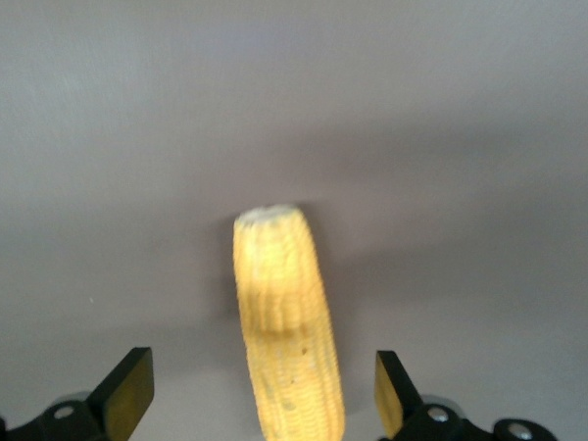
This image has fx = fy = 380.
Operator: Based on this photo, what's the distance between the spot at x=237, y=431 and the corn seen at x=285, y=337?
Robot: My estimate is 11.4 cm.
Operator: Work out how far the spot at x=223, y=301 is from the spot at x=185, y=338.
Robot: Roughly 3.6 cm.
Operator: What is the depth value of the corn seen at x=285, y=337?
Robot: It's 19.2 cm away.
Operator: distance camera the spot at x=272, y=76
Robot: 19.5 cm.
